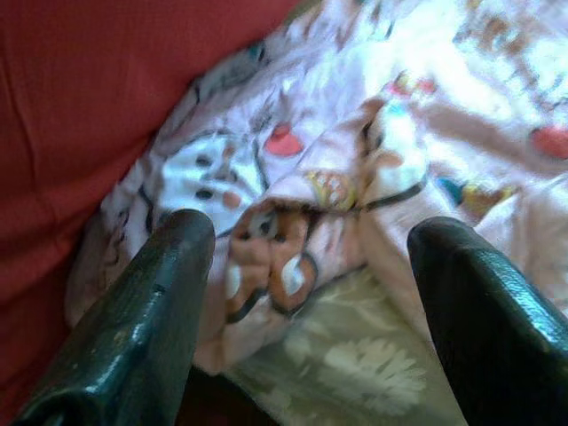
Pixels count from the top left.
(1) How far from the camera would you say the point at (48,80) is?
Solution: From the lens, the point at (48,80) is about 0.298 m away.
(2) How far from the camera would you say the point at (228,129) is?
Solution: From the lens, the point at (228,129) is about 0.538 m away.
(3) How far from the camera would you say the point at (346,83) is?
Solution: From the lens, the point at (346,83) is about 0.620 m away.
